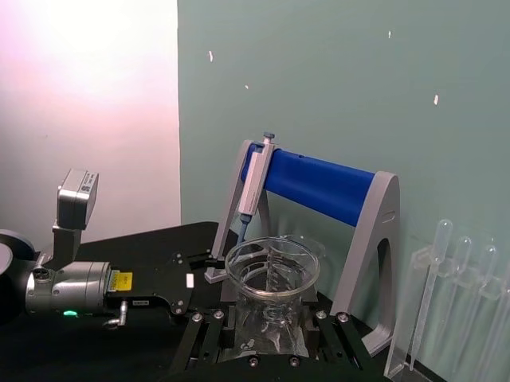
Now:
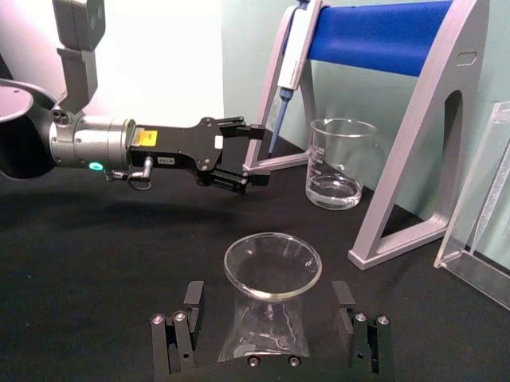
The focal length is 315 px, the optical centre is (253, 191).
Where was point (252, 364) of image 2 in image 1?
on the gripper
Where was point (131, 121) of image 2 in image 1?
[108, 265]
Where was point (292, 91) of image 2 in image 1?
[251, 216]
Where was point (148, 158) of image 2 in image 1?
[124, 303]
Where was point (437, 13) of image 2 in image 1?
[364, 181]
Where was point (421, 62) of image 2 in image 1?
[356, 216]
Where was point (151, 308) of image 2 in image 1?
out of view
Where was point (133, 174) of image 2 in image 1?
[109, 321]
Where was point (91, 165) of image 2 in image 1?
[65, 313]
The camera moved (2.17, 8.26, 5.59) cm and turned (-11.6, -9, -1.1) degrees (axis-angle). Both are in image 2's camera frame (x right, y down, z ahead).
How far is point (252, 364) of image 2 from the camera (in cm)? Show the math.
In image 1: it moves with the camera, so can't triangulate
Depth by eye ≈ 9.9 cm
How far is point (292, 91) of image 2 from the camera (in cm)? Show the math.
In image 1: (251, 216)
Lens distortion: small
With the camera's turn undone = (251, 216) rotated by (11.6, 9, 1.1) degrees = (301, 152)
Disparity in y = 152 − 91 = 61 px
Pixels from centre = 152 − 191 = -39 px
Depth = (focal length × move down − pixels from centre × move ahead) ÷ disparity = (315 × 8.26 − (-39) × 5.59) ÷ 61 = (2601.9 − (-218.01)) ÷ 61 = 2819.91 ÷ 61 = 46.2 cm
